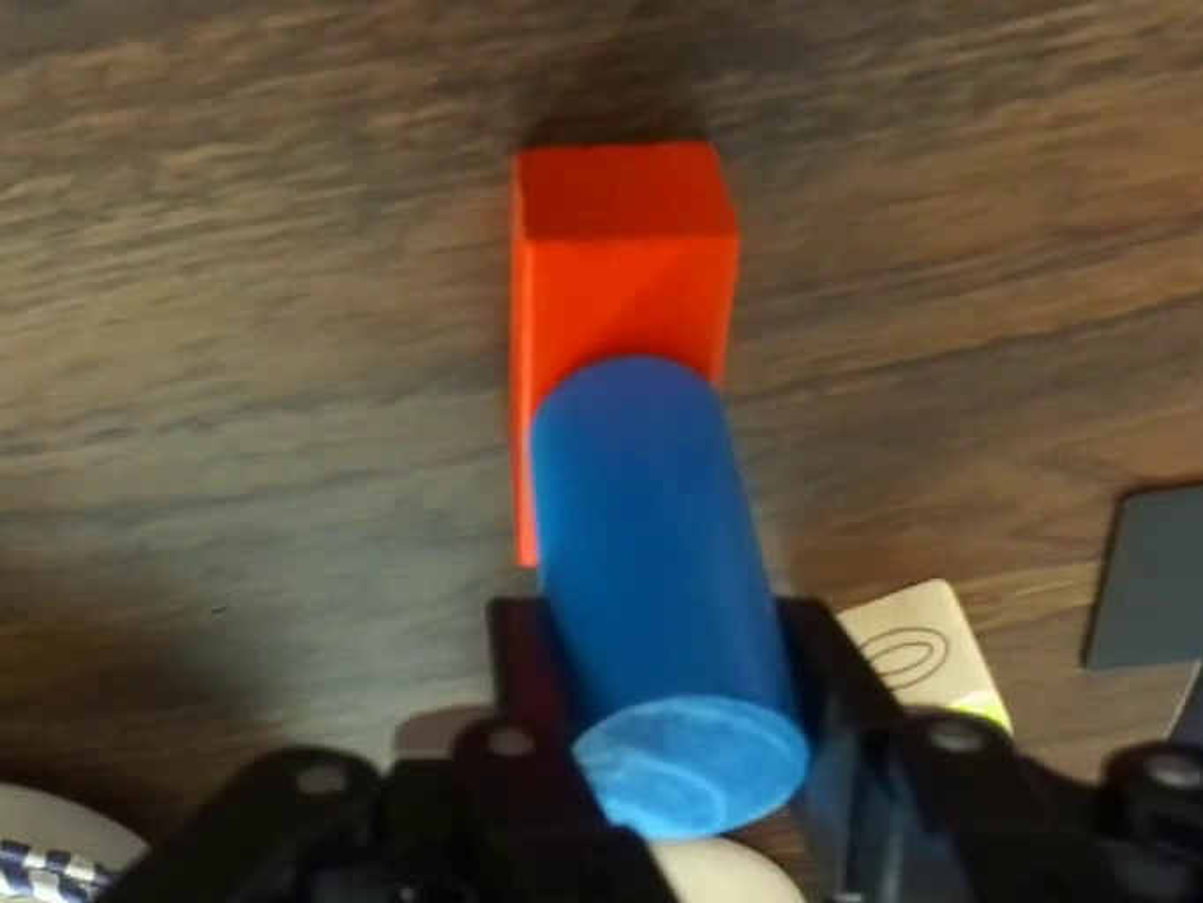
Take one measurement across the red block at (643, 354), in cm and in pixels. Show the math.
True size ≈ 2.9 cm
Edges: (512, 352), (724, 356)
Size in the image = √((724 - 512)² + (356 - 352)²) = 212 px
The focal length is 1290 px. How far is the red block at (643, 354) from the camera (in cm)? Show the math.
Depth = focal length × true size / size in the image = 1290 × 2.9 / 212 = 17.6 cm
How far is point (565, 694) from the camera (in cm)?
14.9
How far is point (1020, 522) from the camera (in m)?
0.244
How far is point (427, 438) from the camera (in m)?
0.230
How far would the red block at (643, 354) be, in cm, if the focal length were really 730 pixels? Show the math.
Depth = focal length × true size / size in the image = 730 × 2.9 / 212 = 10.0 cm
